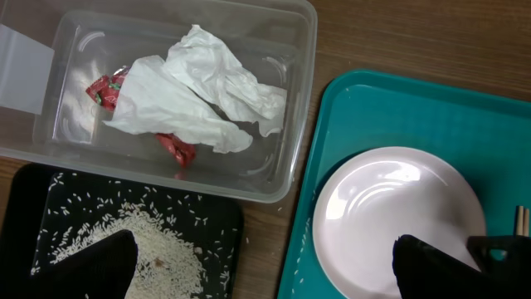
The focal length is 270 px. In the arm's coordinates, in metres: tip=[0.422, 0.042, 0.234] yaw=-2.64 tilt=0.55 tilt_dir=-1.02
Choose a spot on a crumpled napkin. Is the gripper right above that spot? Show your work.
Crumpled napkin: pixel (198, 102)
Spot straight below the gripper: (269, 204)
Gap right in the picture ~ -0.082 m
Gap up in the picture ~ 0.106 m
Picture right, in the arm's axes = (cos(yaw), sin(yaw)) = (cos(-2.64), sin(-2.64)) = (-0.877, -0.481)
Picture up, in the arm's axes = (-sin(yaw), cos(yaw)) = (0.481, -0.877)
Move = gap right * picture right + gap up * picture up = -0.082 * (-0.877, -0.481) + 0.106 * (0.481, -0.877) = (0.123, -0.054) m
Goal = tip + move = (0.422, 0.042) + (0.123, -0.054) = (0.545, -0.012) m
Length of the move = sqrt(0.123**2 + (-0.054)**2) = 0.134 m
Lined up (within 0.02 m)? 0.134 >= 0.02, so no
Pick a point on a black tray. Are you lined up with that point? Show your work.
Black tray: pixel (24, 191)
Spot straight below the gripper: (269, 204)
Gap right in the picture ~ -0.305 m
Gap up in the picture ~ -0.001 m
Picture right, in the arm's axes = (cos(yaw), sin(yaw)) = (cos(-2.64), sin(-2.64)) = (-0.877, -0.481)
Picture up, in the arm's axes = (-sin(yaw), cos(yaw)) = (0.481, -0.877)
Move = gap right * picture right + gap up * picture up = -0.305 * (-0.877, -0.481) + (-0.001) * (0.481, -0.877) = (0.267, 0.148) m
Goal = tip + move = (0.422, 0.042) + (0.267, 0.148) = (0.689, 0.190) m
Length of the move = sqrt(0.267**2 + 0.148**2) = 0.305 m
Lined up (within 0.02 m)? 0.305 >= 0.02, so no
